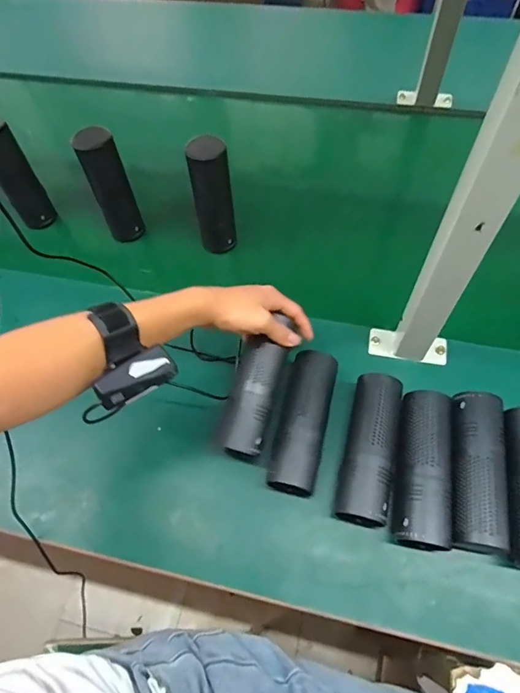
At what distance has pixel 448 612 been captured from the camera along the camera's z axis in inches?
17.24

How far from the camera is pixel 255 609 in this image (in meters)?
1.03

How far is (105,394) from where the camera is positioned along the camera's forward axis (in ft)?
1.23

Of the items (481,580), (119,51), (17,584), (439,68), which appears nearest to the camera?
(481,580)

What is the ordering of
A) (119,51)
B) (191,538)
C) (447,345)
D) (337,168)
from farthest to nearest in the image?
1. (337,168)
2. (119,51)
3. (447,345)
4. (191,538)

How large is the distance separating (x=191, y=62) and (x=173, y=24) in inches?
4.07

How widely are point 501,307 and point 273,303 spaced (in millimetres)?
365

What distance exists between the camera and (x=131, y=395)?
39.3cm

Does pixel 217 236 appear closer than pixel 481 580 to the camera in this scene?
No

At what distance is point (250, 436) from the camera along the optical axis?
47.7 centimetres

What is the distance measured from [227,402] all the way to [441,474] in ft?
0.80

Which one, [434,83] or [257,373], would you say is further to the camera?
[434,83]

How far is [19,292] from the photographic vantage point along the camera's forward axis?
2.329ft

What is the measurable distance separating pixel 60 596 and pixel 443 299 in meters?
1.25

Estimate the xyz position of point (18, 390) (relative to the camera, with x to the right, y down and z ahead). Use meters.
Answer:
(-0.192, 0.035, 0.346)

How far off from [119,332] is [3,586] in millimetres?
1151

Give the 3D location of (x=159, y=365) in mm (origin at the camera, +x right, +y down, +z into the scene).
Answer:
(-91, 17, 394)

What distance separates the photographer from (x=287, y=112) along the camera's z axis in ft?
5.96

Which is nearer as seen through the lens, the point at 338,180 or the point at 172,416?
the point at 172,416

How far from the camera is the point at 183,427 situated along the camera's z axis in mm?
546

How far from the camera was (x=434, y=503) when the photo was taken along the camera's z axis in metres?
0.44

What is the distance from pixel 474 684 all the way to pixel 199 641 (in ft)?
0.90

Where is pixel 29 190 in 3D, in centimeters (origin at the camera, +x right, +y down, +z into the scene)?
(-35.5, -24.1, 67.2)
